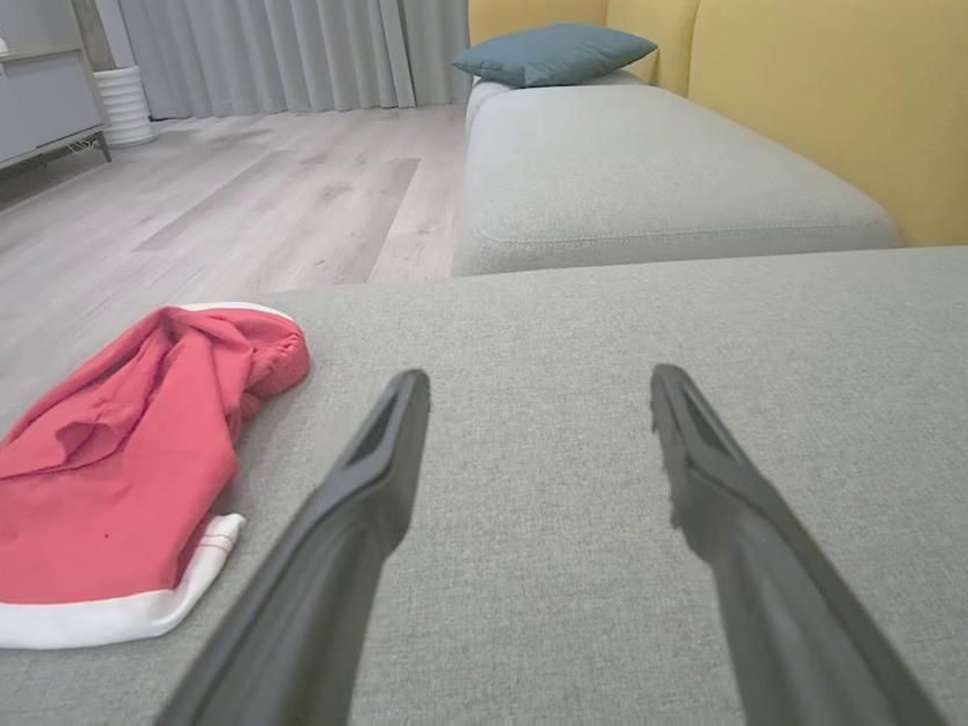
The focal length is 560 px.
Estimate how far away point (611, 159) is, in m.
0.814
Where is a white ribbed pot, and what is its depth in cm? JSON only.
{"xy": [119, 82], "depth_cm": 269.3}
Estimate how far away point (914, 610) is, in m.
0.211
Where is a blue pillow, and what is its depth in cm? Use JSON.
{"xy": [565, 53], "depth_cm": 162.3}
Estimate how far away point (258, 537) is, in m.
0.254
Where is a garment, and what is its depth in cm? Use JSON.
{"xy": [83, 545], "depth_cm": 24.7}
